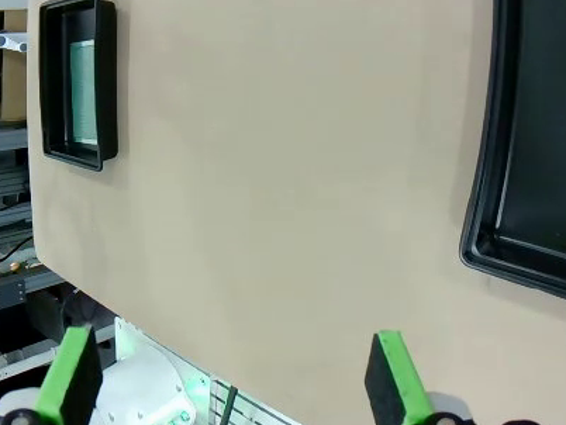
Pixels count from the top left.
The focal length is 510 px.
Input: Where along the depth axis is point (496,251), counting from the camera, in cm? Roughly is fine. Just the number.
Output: 28
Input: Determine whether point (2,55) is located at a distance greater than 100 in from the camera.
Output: no
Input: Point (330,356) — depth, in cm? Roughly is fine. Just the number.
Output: 39
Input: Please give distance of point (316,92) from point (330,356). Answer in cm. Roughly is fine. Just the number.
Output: 20
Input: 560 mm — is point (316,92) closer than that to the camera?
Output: yes
